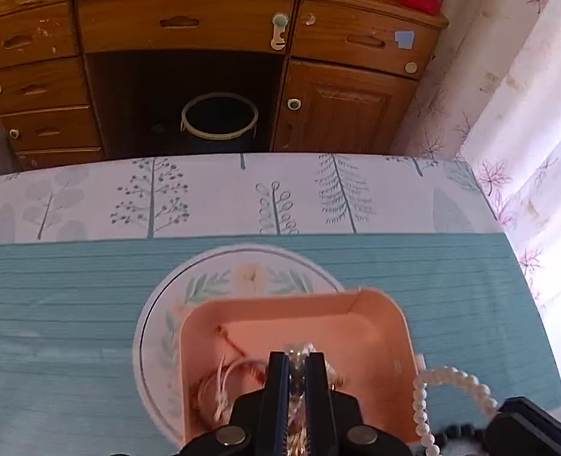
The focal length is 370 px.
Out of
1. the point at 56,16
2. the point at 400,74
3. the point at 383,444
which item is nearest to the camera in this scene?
the point at 383,444

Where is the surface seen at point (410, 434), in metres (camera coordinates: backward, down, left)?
(-0.246, 0.162, -0.103)

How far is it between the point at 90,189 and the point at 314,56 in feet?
2.025

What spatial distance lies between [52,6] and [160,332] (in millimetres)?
792

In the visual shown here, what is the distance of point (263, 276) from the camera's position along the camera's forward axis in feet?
1.114

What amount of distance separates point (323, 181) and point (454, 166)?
20.7 centimetres

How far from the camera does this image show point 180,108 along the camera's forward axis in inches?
45.18

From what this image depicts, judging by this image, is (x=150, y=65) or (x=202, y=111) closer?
(x=150, y=65)

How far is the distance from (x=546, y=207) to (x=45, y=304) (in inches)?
25.94

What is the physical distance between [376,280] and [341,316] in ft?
0.186

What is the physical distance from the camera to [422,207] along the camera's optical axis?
41.9cm

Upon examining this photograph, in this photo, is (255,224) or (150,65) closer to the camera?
(255,224)

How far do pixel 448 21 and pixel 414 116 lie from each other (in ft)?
0.916

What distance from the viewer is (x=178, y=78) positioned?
0.937 meters

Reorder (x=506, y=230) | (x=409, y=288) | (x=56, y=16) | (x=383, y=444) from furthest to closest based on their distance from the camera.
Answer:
(x=56, y=16) > (x=506, y=230) > (x=409, y=288) > (x=383, y=444)

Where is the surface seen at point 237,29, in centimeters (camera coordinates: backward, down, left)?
(-73.0, -44.0, 9.8)

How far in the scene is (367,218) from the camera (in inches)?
15.57

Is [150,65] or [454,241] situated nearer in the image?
[454,241]

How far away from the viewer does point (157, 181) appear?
15.35 inches

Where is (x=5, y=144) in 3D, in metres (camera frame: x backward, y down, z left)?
(-0.923, -0.289, 0.886)

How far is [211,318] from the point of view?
287mm

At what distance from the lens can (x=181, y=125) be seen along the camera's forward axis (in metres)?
1.115

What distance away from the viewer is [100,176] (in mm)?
385
